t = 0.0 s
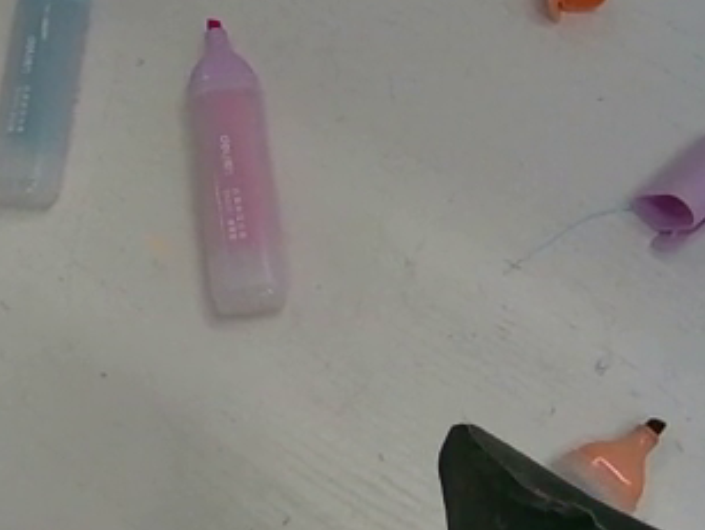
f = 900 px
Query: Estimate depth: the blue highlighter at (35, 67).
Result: 0.292 m
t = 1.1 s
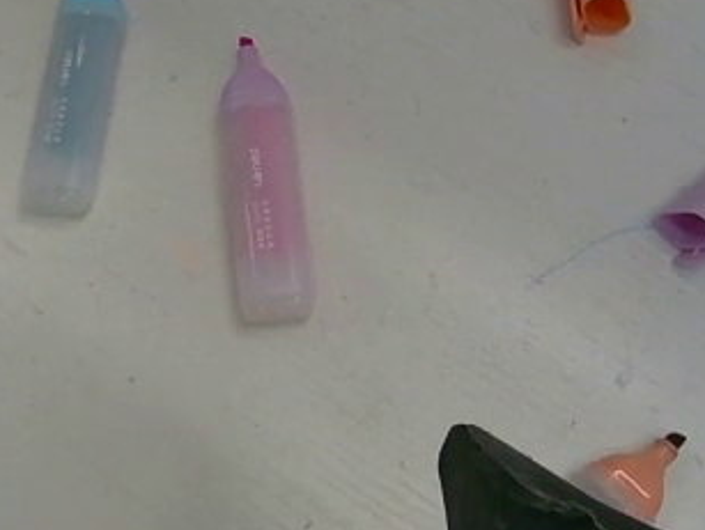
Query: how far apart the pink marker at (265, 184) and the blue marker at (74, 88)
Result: 0.075 m
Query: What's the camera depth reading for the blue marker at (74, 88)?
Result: 0.302 m
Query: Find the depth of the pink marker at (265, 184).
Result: 0.292 m
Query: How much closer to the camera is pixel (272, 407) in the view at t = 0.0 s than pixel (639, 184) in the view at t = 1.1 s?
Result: 0.045 m
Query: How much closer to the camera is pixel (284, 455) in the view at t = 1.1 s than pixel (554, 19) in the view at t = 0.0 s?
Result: 0.058 m
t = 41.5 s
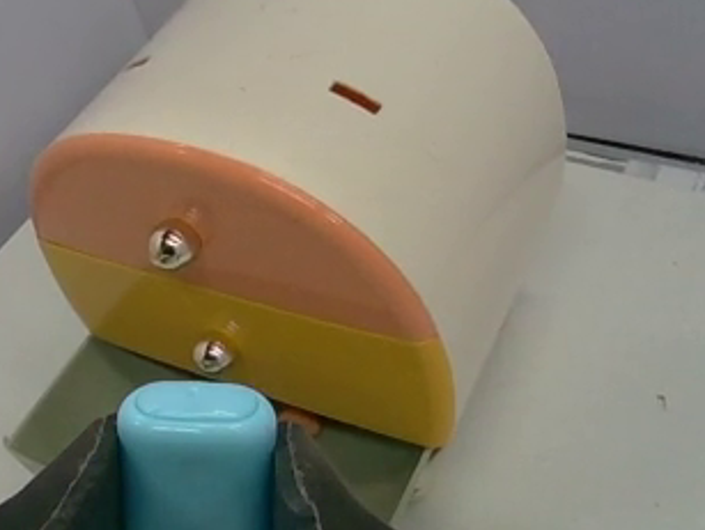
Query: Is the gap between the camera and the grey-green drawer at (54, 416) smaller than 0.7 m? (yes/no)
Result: Yes
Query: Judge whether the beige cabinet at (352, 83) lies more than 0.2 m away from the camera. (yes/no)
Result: Yes
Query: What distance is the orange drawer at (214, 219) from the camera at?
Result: 0.375 m
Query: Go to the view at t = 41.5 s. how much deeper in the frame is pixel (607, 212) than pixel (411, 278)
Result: 0.280 m
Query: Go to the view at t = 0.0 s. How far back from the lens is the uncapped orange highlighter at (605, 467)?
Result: 0.263 m
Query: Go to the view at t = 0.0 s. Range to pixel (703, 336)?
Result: 0.287 m
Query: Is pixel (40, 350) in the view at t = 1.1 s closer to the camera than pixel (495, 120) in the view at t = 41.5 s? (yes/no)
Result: Yes
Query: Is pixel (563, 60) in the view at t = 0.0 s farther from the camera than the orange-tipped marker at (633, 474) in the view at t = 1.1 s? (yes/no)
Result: Yes
